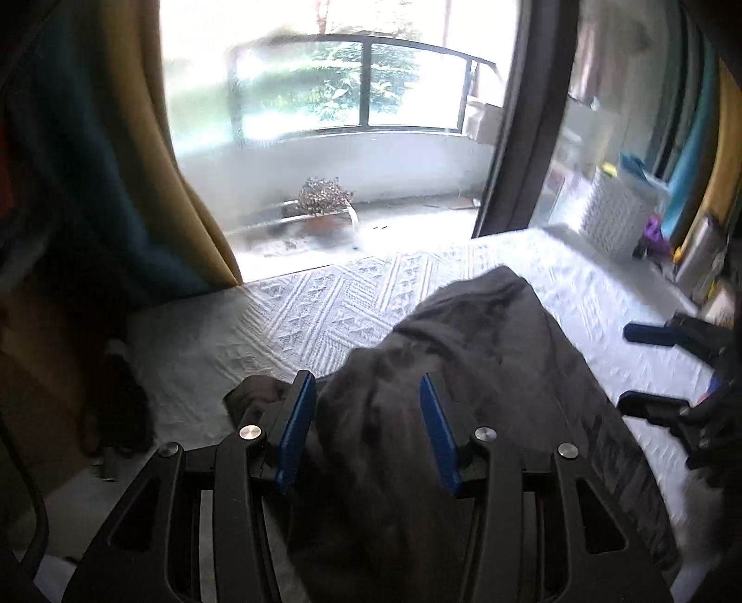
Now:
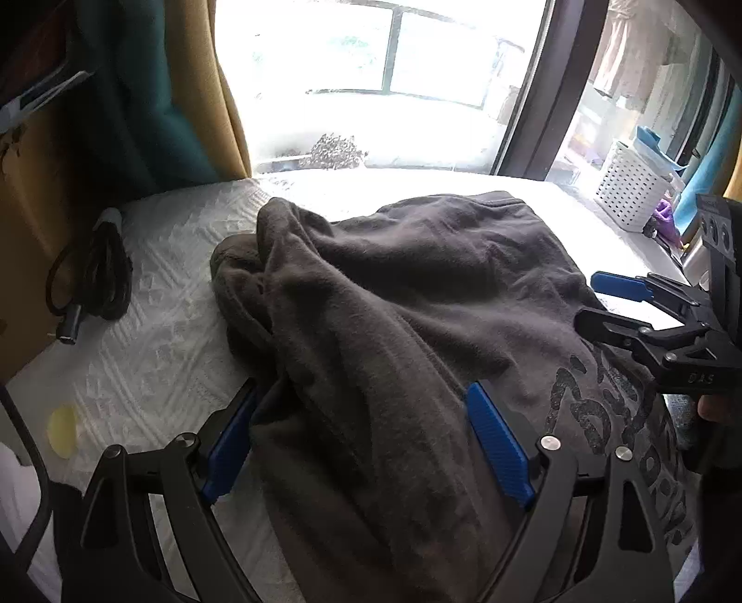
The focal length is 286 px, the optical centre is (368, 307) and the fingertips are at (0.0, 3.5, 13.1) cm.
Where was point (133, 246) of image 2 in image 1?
[143, 374]
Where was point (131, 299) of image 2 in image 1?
[154, 432]
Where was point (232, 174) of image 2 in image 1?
[221, 282]
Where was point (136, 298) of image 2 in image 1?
[159, 431]
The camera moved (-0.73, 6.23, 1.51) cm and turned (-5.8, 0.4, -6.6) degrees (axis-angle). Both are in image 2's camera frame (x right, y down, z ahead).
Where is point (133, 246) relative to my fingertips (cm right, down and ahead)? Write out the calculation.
Match in image 1: (143, 374)
Lens distortion: too large to triangulate
Depth by eye ≈ 16.6 cm
Right of the camera ≈ -18.8 cm
Down from the camera ≈ -4.8 cm
From the fingertips = (right, down, depth) - fingertips = (-18.8, -4.8, 16.6) - (0.0, 3.5, 13.1) = (-18.8, -8.3, 3.5) cm
Between the fingers? no
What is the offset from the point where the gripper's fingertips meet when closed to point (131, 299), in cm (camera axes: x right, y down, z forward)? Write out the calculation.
Match in image 1: (154, 432)
Lens distortion: too large to triangulate
Depth by eye ≈ 14.0 cm
Right of the camera ≈ -15.7 cm
Down from the camera ≈ -0.5 cm
From the fingertips = (right, down, depth) - fingertips = (-15.7, -0.5, 14.0) - (0.0, 3.5, 13.1) = (-15.7, -4.0, 0.9) cm
Between the fingers? no
